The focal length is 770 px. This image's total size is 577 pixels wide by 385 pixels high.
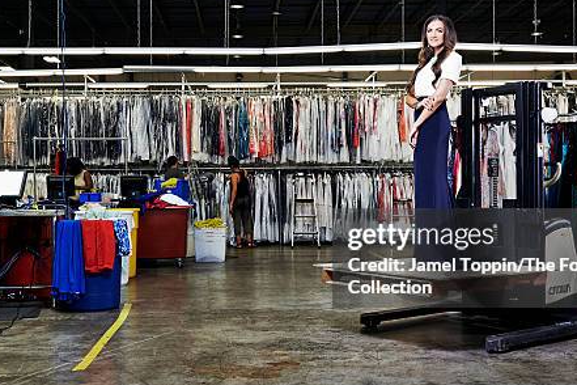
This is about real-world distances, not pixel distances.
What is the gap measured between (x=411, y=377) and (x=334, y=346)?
3.45 feet

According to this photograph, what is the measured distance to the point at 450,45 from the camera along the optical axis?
20.7 ft

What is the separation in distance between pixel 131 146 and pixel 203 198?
1.53m

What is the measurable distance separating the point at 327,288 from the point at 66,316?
306 centimetres

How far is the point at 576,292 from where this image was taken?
662cm

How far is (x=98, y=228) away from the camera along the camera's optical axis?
722 cm

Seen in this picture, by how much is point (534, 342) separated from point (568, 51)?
6270 millimetres

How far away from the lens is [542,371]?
5.19m

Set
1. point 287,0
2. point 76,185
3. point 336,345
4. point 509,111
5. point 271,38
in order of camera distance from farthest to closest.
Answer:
point 271,38
point 287,0
point 509,111
point 76,185
point 336,345

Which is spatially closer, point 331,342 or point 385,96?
point 331,342

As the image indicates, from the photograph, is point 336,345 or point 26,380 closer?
point 26,380

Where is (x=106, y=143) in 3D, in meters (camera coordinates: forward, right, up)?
(12.98, -3.09, 0.83)

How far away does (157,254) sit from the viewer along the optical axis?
11.1 metres

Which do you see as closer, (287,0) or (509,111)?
(509,111)

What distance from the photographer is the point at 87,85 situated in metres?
13.4

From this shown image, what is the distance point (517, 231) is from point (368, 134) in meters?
7.19

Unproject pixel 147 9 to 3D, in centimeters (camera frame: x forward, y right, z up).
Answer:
(2107, -391, 505)

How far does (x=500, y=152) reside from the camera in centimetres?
700

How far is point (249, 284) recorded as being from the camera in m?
9.34

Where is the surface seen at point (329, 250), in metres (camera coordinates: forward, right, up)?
(13.46, 0.70, -1.01)

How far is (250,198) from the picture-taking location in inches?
533

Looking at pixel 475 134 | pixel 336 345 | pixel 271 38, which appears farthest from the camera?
pixel 271 38

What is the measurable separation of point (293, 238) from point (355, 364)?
8.63 m
